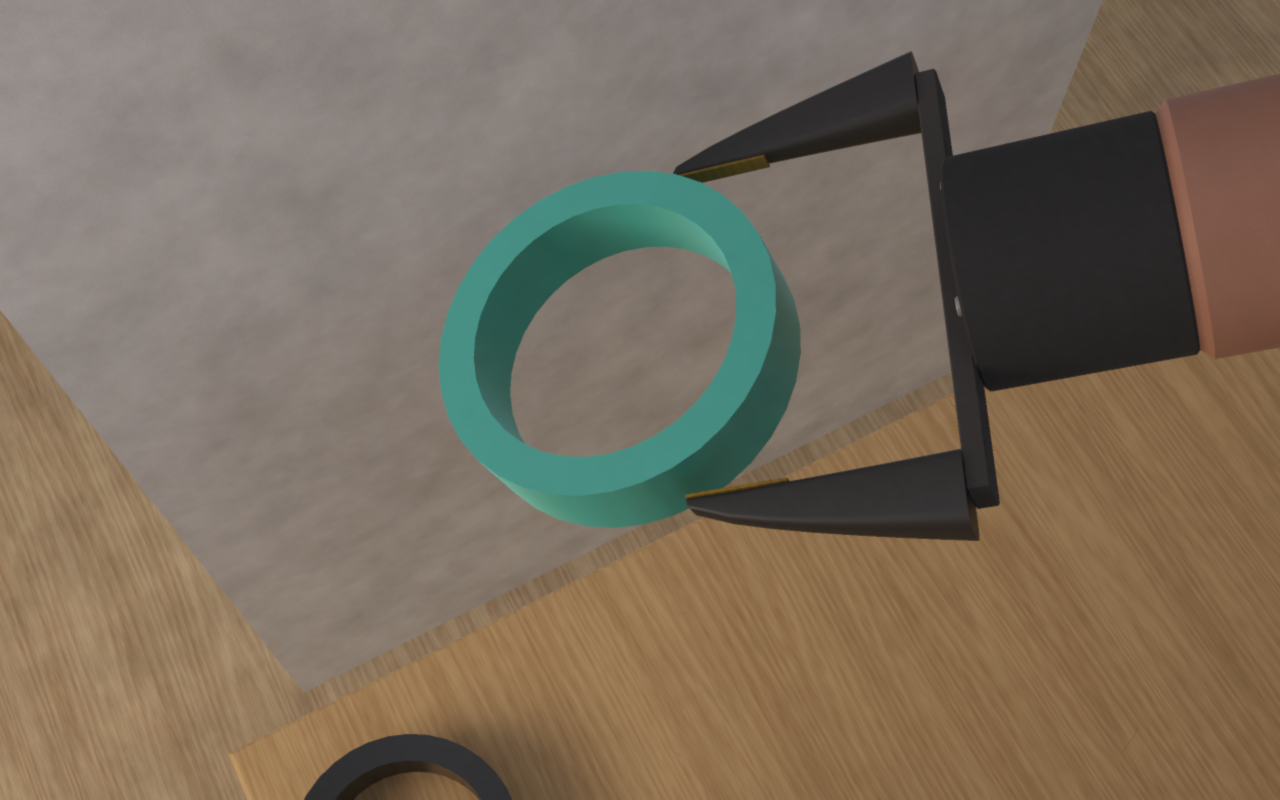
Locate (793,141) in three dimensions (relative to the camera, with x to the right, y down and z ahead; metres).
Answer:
(0.043, -0.072, 0.445)

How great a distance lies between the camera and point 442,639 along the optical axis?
4.655 ft

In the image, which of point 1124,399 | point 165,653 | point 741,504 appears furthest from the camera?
point 165,653

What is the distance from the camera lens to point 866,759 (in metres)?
0.716

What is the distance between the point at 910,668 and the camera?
0.733m

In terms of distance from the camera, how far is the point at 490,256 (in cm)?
45.6

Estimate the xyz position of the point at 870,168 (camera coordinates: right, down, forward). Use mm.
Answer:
(153, -154, 1069)

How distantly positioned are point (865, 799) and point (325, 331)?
40.2 cm

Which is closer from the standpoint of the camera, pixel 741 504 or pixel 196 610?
pixel 741 504

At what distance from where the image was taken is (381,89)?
74.7cm

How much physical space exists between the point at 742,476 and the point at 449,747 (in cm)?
80.9

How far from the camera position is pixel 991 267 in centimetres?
38.1

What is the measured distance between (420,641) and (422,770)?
71.5 cm

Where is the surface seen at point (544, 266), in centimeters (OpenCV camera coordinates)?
(-2.7, -3.8, 46.3)

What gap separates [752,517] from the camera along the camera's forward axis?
0.402 m

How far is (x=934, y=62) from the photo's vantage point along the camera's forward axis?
38.88 inches

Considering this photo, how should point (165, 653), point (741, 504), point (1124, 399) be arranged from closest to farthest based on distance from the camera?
point (741, 504), point (1124, 399), point (165, 653)

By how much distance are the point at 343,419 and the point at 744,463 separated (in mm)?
620

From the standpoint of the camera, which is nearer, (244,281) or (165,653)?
(244,281)

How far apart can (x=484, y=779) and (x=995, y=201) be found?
1.317 feet

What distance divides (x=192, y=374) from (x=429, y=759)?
0.959 ft

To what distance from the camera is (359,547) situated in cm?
119.0
